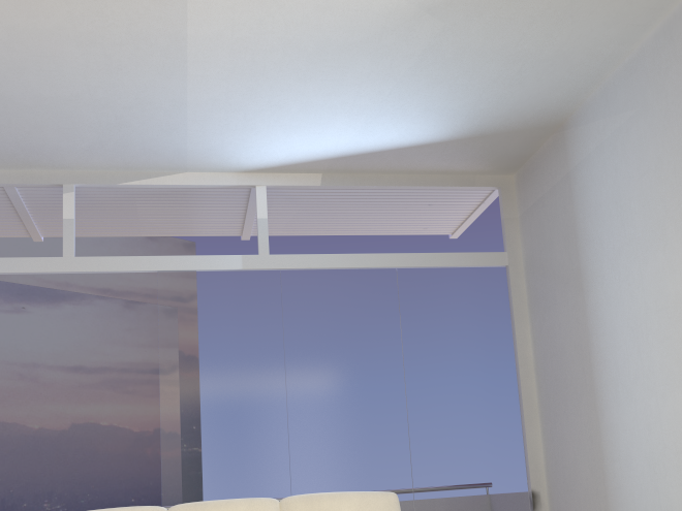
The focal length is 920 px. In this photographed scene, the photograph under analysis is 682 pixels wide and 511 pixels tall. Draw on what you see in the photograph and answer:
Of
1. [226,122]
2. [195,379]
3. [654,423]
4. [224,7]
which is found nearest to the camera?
[224,7]

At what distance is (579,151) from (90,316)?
28.2 feet

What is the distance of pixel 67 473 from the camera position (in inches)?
493

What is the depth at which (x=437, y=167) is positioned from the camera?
7.97 m

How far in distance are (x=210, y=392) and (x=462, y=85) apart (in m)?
3.10

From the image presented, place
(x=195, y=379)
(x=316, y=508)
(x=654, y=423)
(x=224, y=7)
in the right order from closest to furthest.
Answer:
(x=316, y=508)
(x=224, y=7)
(x=654, y=423)
(x=195, y=379)

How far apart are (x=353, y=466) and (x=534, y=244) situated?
2417mm

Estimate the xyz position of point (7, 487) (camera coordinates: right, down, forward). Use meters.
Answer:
(-4.24, 2.97, 11.83)

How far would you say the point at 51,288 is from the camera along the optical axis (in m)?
13.0

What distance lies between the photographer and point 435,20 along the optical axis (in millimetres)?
5554

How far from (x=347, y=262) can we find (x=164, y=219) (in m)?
1.95

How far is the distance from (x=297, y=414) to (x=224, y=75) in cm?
280

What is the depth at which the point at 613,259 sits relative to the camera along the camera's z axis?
6321 millimetres

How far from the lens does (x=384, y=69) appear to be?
20.2 feet

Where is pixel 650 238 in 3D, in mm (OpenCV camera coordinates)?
(1994, -109, 5807)

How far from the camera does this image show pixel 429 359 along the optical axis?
7706 millimetres

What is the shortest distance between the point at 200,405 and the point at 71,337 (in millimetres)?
6338

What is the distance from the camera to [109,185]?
25.1 ft

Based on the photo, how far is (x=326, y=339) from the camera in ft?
25.0

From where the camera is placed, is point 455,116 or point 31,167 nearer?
point 455,116

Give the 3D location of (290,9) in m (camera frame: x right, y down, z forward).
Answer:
(-0.28, -1.41, 5.37)

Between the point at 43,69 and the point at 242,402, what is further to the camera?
the point at 242,402
